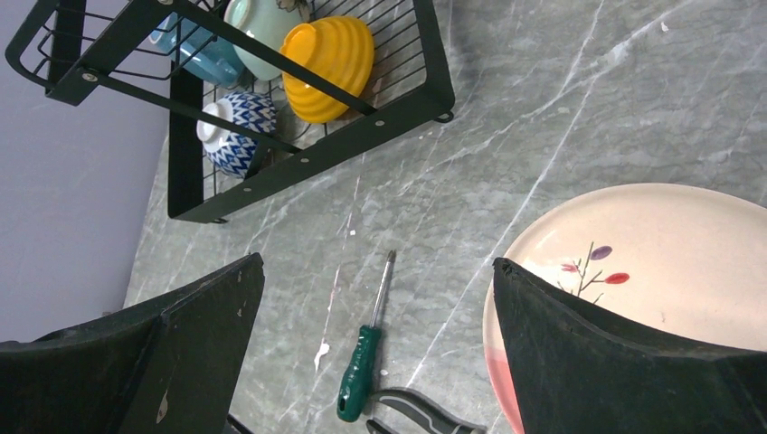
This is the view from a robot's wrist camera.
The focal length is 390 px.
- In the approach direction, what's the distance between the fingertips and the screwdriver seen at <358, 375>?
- That'd be 0.036m.
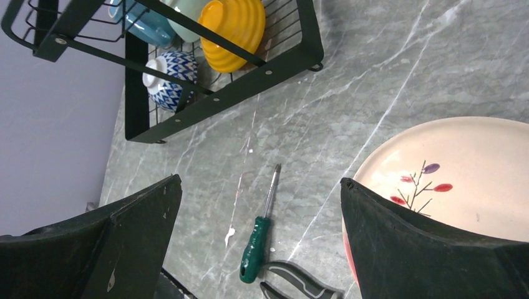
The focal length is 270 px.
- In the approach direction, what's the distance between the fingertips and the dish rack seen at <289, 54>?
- That'd be 0.196m.
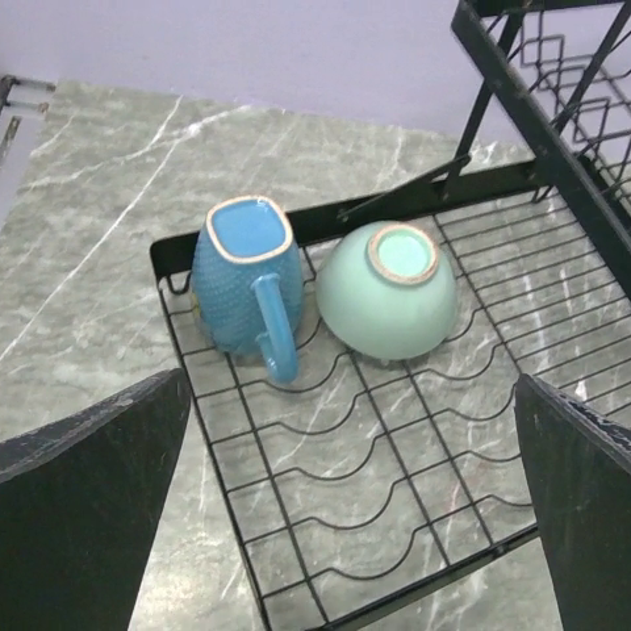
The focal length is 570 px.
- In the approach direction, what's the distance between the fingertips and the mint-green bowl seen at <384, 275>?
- That'd be 0.204m.
